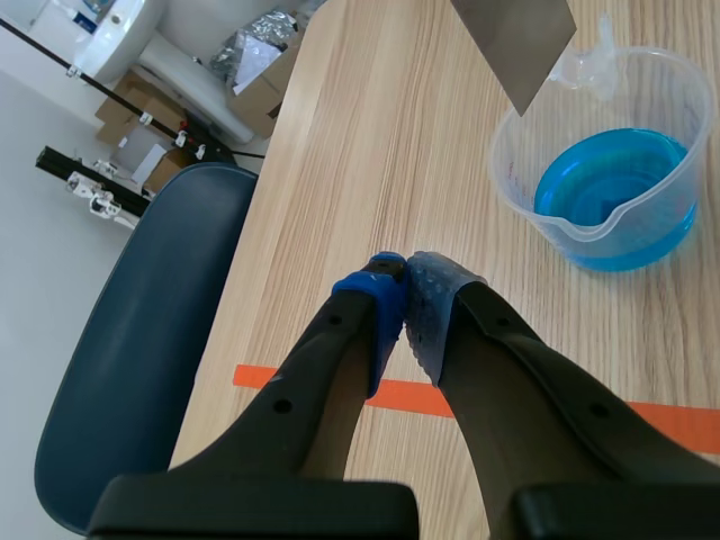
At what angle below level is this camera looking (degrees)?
44 deg

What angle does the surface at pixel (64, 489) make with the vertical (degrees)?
36 deg

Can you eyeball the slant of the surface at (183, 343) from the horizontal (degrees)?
79 deg

